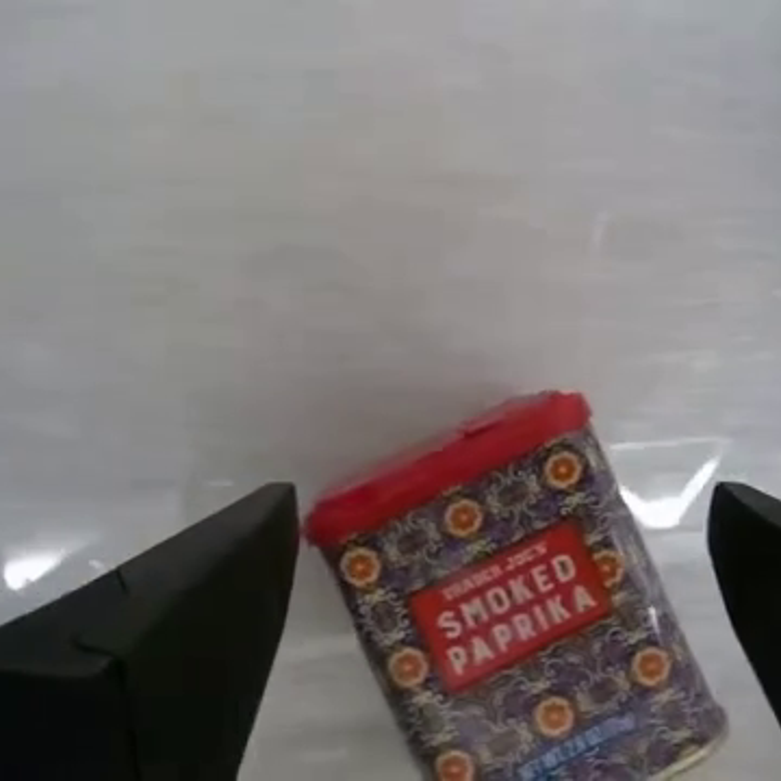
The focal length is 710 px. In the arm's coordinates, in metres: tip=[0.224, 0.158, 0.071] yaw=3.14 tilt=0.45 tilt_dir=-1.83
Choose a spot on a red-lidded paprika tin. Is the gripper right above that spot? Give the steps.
Red-lidded paprika tin: pixel (478, 541)
Spot straight below the gripper: (482, 506)
Error right in the image ≈ -0.001 m
Error up in the image ≈ -0.007 m
Image right, in the arm's axes = (cos(yaw), sin(yaw)) = (cos(3.14), sin(3.14)) = (-1.000, 0.002)
Image up, in the arm's axes = (-sin(yaw), cos(yaw)) = (-0.002, -1.000)
Move = error right · image right + error up · image up = -0.001 · (-1.000, 0.002) + (-0.007) · (-0.002, -1.000) = (0.001, 0.007) m
Goal = tip + move = (0.224, 0.158) + (0.001, 0.007) = (0.225, 0.165) m
Length of the move = √(0.001² + 0.007²) = 0.007 m
Lined up (within 0.02 m)? 0.007 < 0.02, so yes
